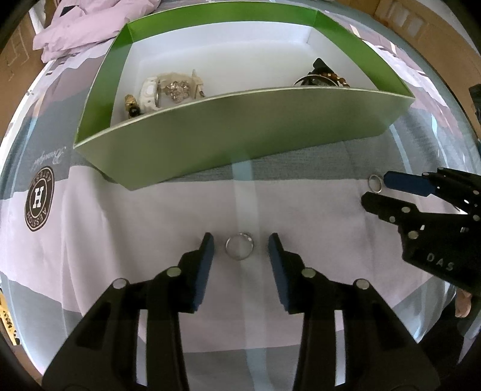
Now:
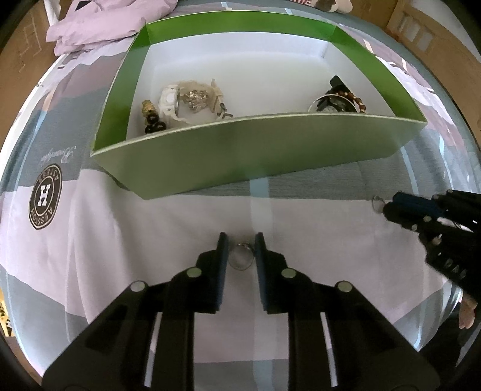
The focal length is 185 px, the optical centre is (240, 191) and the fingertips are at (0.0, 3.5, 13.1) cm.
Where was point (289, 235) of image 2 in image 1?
[276, 219]
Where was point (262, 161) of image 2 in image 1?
[244, 144]
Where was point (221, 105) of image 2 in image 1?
[200, 93]
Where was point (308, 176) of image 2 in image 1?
[292, 157]
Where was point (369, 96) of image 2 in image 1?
[354, 77]
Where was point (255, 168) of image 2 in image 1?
[238, 151]
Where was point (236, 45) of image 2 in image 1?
[218, 36]
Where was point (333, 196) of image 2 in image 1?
[319, 176]
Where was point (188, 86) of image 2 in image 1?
[168, 78]
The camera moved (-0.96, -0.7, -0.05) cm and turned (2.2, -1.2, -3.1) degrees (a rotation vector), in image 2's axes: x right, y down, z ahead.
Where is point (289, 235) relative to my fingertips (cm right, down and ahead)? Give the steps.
Match in image 1: (276, 219)
Lens distortion: too large to triangulate
Depth by eye: about 13.0 cm
Right of the camera: about 3.6 cm
Down from the camera: about 3.2 cm
Offset = (right, down, depth) - fingertips = (3.6, 3.2, 13.0) - (0.0, 3.5, 13.1) = (3.6, -0.3, -0.1) cm
Would the fingertips close on that exact spot? maybe
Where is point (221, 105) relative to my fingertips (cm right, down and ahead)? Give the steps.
Match in image 1: (200, 93)
Lens distortion: too large to triangulate
Depth by eye: about 14.2 cm
Right of the camera: about -1.6 cm
Down from the camera: about -7.2 cm
Offset = (right, down, depth) - fingertips = (-1.6, -7.2, 14.2) - (0.0, 3.5, 13.1) = (-1.6, -10.7, 1.1) cm
Would the fingertips close on that exact spot? no
